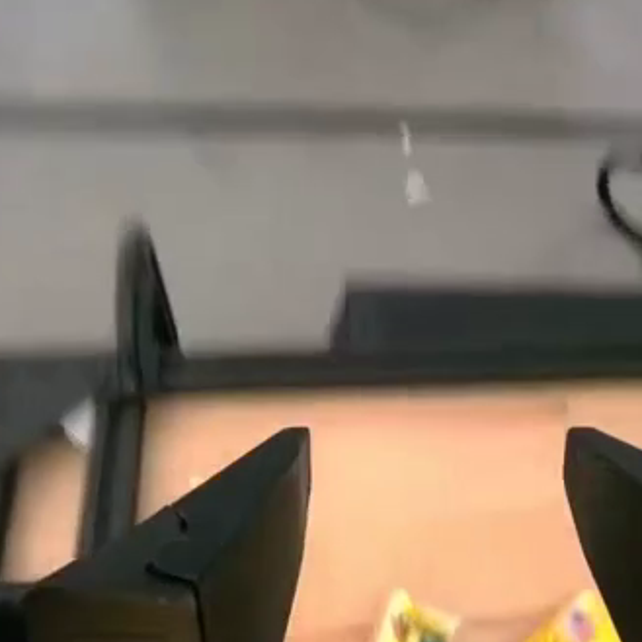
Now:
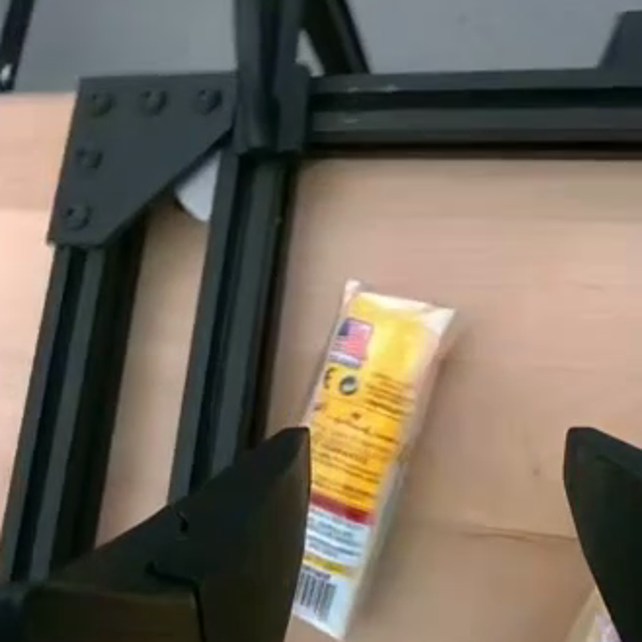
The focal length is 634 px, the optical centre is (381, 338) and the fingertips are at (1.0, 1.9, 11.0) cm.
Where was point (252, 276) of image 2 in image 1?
[123, 479]
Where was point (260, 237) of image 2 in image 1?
[128, 453]
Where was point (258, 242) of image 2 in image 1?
[127, 457]
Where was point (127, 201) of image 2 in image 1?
[21, 434]
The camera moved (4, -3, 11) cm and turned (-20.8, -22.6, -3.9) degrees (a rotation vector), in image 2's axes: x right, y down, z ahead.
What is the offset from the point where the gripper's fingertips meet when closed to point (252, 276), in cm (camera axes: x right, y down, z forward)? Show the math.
Match in image 1: (123, 479)
Lens distortion: small
Corrected for the turn = (123, 479) rotated by (20.8, 22.6, 3.9) degrees = (389, 233)
Disparity in x = 389 - 252 = 137 px
Pixels from centre = 389 - 381 = 8 px
Depth = (focal length * move right - pixels from centre * move ahead) / disparity = (634 * 4 - 8 * 11) / 137 = (2536 - 88) / 137 = 2448 / 137 = 17.9 cm
Right of the camera = (x - centre x) * depth / focal length = (252 - 381) * 17.9 / 634 = -3.6 cm
Down from the camera = (y - centre y) * depth / focal length = (276 - 338) * 17.9 / 634 = -1.8 cm
From the fingertips = (right, down, depth) - fingertips = (-3.6, -1.8, 17.9) - (1.0, 1.9, 11.0) = (-4.6, -3.7, 6.9) cm
Is that point where the fingertips would close? no
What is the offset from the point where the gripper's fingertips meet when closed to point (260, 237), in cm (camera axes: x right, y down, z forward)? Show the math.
Match in image 1: (128, 453)
Lens distortion: small
Corrected for the turn = (128, 453) rotated by (20.8, 22.6, 3.9) degrees = (393, 209)
Disparity in x = 393 - 260 = 133 px
Pixels from centre = 393 - 381 = 12 px
Depth = (focal length * move right - pixels from centre * move ahead) / disparity = (634 * 4 - 12 * 11) / 133 = (2536 - 132) / 133 = 2404 / 133 = 18.1 cm
Right of the camera = (x - centre x) * depth / focal length = (260 - 381) * 18.1 / 634 = -3.5 cm
Down from the camera = (y - centre y) * depth / focal length = (237 - 338) * 18.1 / 634 = -2.9 cm
From the fingertips = (right, down, depth) - fingertips = (-3.5, -2.9, 18.1) - (1.0, 1.9, 11.0) = (-4.5, -4.8, 7.1) cm
Is that point where the fingertips would close? no
